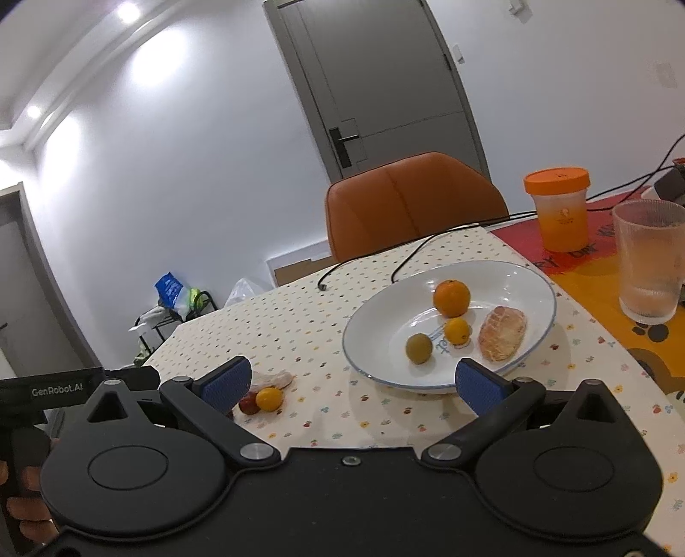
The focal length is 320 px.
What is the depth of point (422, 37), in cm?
137.9
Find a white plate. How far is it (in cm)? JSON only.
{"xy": [376, 333], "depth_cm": 33.7}
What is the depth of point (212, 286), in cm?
197.3
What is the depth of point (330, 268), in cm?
64.2
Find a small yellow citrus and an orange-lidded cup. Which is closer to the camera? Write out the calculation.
Small yellow citrus: pixel (457, 331), depth: about 28.5 cm
Orange-lidded cup: pixel (557, 190), depth: about 34.3 cm
Depths: 28.5 < 34.3
Closer to the camera: small yellow citrus
